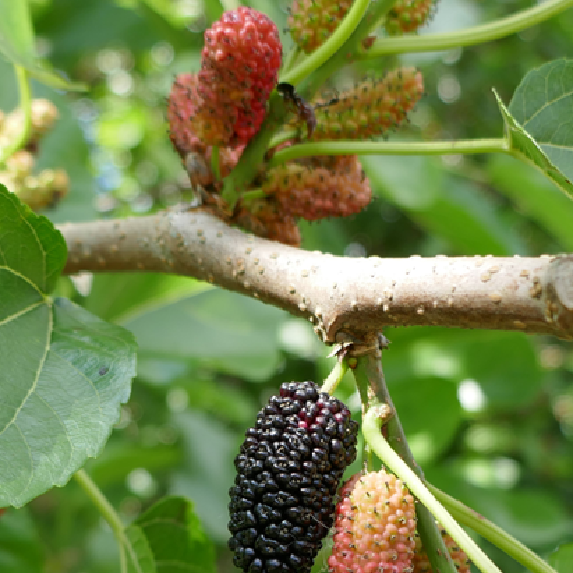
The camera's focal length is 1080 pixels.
From where the picture was taken, the fruit stalk @ x=417, y=483 is about 12 cm away.
The estimated width of the cluster of mulberry @ x=240, y=117 is 3 cm.
The nearer to the camera, of the ripe black mulberry @ x=287, y=485 and the cluster of mulberry @ x=240, y=117, is the ripe black mulberry.
Going straight from the mulberry stem @ x=437, y=543 to the fruit stalk @ x=417, y=483 covers 1 cm.
The distance of the ripe black mulberry @ x=287, y=485 from the cluster of mulberry @ x=240, y=117 is about 5 cm.
